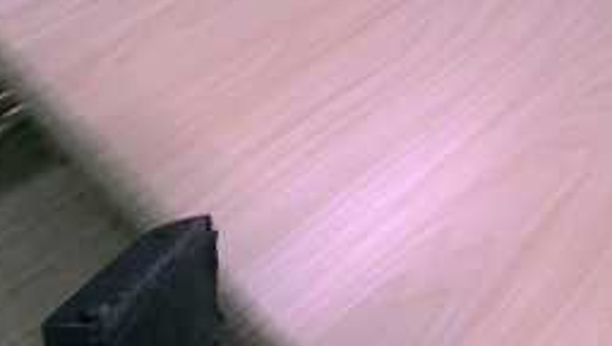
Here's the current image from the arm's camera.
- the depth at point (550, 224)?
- 273 mm
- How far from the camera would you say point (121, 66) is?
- 360 mm
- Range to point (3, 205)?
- 295 mm
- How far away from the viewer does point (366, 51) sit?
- 358 mm
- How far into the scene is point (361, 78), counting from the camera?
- 344 mm
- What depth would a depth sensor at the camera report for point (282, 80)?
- 345 mm
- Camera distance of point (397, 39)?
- 364 mm
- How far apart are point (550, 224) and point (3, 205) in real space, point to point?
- 294 mm
